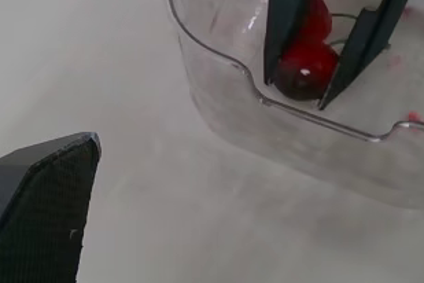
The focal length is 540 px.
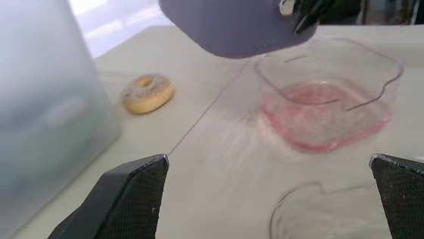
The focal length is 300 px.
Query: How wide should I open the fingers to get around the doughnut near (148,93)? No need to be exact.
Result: 85 millimetres
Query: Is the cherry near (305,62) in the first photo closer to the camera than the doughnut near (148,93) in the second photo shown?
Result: Yes
